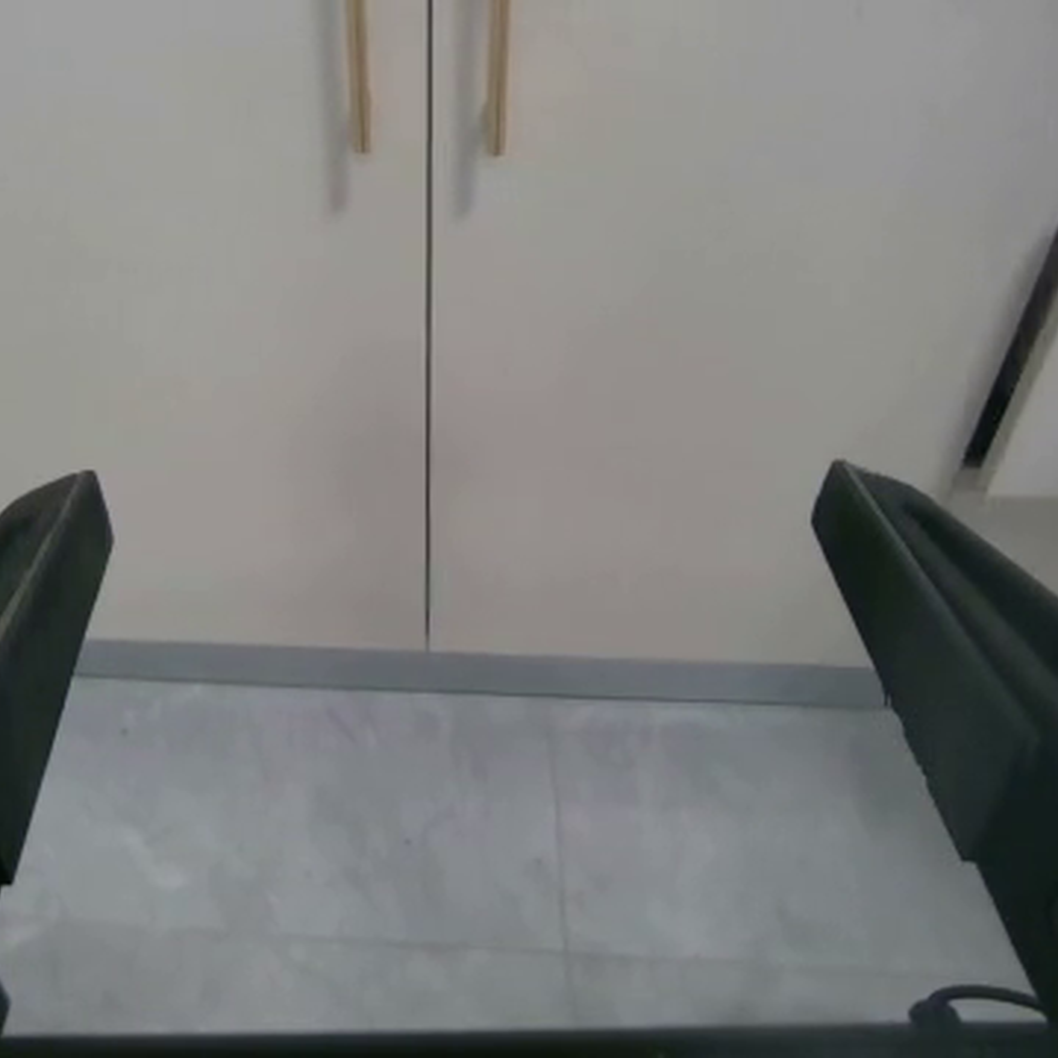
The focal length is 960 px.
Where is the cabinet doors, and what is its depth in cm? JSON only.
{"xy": [695, 265], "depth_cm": 65.1}
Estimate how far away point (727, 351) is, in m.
0.689
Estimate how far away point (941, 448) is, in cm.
73.0
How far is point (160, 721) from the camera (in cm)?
98.1
